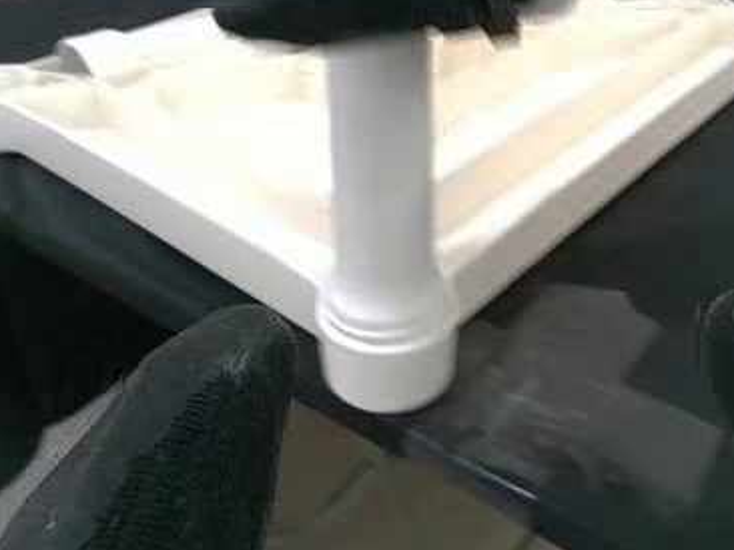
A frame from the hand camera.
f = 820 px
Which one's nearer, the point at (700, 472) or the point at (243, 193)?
The point at (700, 472).
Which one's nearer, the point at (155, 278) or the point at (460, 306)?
The point at (460, 306).
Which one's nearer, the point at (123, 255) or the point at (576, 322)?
The point at (576, 322).
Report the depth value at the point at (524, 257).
About 384 millimetres.
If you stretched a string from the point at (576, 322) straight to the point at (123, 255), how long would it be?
About 226 millimetres.
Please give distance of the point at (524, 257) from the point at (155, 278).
About 178 millimetres.
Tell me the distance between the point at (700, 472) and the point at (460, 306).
About 117 millimetres.
